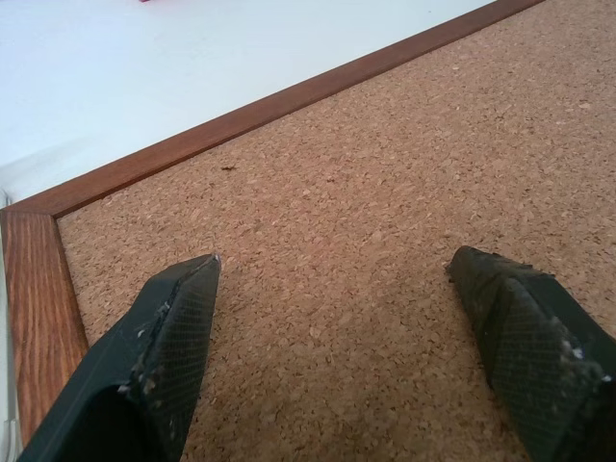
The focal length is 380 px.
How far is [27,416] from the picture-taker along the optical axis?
0.092 meters

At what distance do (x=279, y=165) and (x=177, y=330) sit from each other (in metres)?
0.086

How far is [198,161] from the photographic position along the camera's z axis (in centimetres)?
15.5

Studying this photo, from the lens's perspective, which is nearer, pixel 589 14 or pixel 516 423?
pixel 516 423

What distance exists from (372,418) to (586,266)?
0.236ft

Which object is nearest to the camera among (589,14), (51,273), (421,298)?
(421,298)

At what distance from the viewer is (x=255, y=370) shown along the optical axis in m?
0.094

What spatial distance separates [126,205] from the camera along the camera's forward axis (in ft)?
0.466

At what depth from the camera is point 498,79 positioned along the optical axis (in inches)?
6.60

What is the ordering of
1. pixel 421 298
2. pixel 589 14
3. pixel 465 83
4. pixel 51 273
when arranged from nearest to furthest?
pixel 421 298
pixel 51 273
pixel 465 83
pixel 589 14

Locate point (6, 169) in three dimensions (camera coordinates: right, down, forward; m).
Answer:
(-0.153, -0.033, 0.189)

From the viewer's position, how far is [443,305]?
3.91 inches

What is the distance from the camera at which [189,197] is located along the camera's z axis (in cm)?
14.0

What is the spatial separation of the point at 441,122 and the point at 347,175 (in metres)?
0.048

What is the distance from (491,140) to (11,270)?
0.175 meters

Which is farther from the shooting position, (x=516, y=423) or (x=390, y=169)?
(x=390, y=169)

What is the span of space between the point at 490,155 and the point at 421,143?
0.025m

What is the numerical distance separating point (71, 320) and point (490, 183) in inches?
5.42

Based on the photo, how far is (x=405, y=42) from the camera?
20.1 cm

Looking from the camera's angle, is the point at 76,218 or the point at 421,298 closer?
the point at 421,298

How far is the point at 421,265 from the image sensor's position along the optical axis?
10.8cm

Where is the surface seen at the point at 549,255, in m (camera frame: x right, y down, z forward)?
(0.068, 0.006, 0.105)

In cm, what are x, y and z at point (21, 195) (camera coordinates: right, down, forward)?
(-13.3, -1.9, 17.4)
